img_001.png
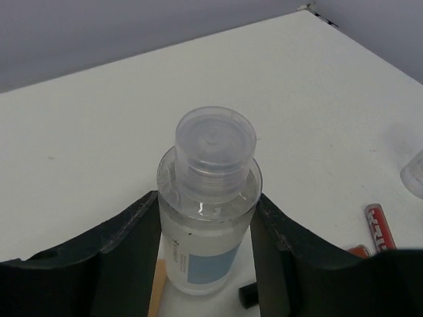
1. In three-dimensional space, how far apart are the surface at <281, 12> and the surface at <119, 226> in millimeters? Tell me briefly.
Around 507 mm.
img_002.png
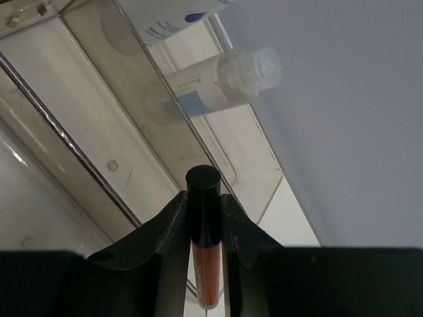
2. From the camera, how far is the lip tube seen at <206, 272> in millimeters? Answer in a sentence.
I'd say 147 mm.
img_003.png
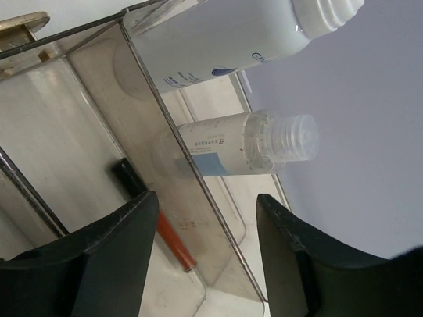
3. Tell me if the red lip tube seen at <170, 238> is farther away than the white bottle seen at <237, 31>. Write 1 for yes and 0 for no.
1
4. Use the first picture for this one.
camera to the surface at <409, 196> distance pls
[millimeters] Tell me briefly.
271 mm or so.
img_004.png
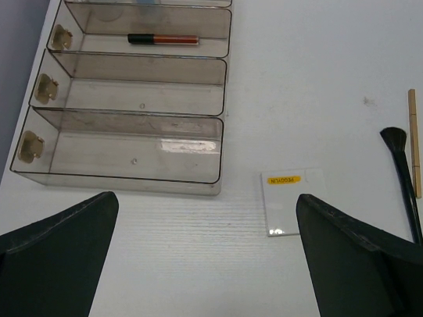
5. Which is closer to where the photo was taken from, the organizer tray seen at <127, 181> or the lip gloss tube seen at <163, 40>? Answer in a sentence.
The organizer tray sits closer.
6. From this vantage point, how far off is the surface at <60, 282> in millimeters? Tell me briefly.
Maybe 98 mm.
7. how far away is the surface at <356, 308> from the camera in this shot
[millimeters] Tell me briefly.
Somewhere near 85 mm.
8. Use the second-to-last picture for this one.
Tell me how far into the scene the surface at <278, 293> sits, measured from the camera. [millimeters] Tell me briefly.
97 mm or so.
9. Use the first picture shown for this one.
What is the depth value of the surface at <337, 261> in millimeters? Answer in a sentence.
I'd estimate 66 mm.
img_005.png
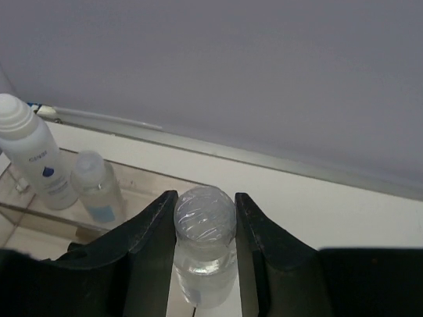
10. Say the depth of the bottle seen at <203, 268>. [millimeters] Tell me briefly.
141 mm, roughly.
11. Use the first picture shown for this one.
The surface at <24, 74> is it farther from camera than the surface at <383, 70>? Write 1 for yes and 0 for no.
0
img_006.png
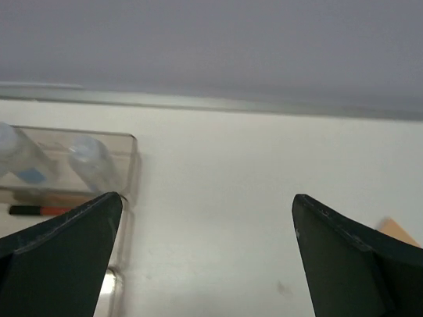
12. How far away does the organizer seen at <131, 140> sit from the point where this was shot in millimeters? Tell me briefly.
Maybe 435 mm.
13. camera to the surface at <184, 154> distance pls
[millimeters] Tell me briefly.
Maybe 434 mm.
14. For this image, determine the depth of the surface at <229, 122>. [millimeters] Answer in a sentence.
The surface at <229, 122> sits about 462 mm away.
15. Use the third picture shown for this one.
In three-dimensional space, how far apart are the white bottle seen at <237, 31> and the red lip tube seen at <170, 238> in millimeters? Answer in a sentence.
The distance is about 151 mm.
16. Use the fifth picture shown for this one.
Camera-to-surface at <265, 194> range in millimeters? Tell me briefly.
About 411 mm.
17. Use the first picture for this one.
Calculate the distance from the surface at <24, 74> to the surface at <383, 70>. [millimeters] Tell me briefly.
Approximately 431 mm.
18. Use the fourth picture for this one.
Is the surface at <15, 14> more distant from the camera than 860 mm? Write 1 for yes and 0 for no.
0
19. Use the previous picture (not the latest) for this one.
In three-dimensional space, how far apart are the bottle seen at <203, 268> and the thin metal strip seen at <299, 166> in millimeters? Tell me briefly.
Close to 341 mm.
